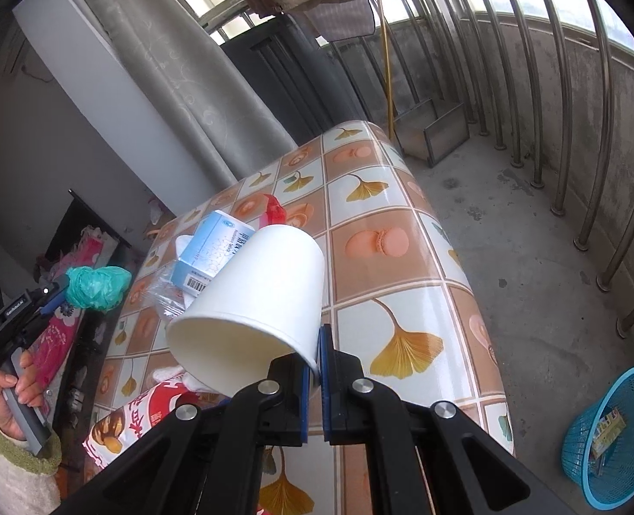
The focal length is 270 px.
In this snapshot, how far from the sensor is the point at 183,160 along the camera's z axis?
2.777ft

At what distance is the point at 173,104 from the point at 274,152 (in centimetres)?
38.6

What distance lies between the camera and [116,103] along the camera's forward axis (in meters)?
0.624

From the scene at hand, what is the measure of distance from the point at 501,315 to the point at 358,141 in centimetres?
54.4

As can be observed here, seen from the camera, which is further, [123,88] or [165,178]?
[165,178]

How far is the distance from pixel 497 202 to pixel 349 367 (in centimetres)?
93.3

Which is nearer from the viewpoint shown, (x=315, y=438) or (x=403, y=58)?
(x=315, y=438)

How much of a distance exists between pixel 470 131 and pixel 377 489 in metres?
1.430

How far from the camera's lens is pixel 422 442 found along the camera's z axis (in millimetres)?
62

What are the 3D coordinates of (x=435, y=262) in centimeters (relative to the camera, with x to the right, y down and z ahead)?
(10.2, 0.3, 21.4)

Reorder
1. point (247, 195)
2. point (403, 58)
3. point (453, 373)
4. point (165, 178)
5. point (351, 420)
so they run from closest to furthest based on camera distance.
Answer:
point (351, 420) → point (453, 373) → point (247, 195) → point (165, 178) → point (403, 58)

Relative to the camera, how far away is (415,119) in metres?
1.066

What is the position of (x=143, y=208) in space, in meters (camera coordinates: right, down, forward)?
(-1.335, -0.396, 1.715)

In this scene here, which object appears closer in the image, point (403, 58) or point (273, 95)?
point (273, 95)

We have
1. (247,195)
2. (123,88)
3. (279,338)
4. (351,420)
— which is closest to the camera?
(351,420)

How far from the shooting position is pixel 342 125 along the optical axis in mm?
481

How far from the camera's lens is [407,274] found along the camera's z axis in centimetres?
20.8

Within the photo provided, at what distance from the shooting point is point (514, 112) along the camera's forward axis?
25.85 inches

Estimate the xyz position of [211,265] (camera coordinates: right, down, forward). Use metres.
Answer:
(-0.093, 0.006, 0.223)

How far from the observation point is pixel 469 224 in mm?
765

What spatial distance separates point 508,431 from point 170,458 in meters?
0.199

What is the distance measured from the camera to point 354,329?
199 mm

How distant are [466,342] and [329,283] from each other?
130 millimetres
